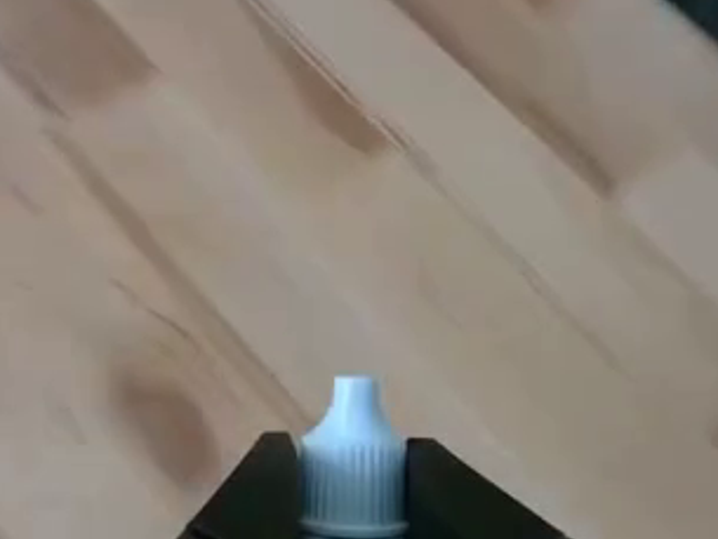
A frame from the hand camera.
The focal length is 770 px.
**Question:** How far does the camera sit from the white cap?
**Answer:** 4 in.

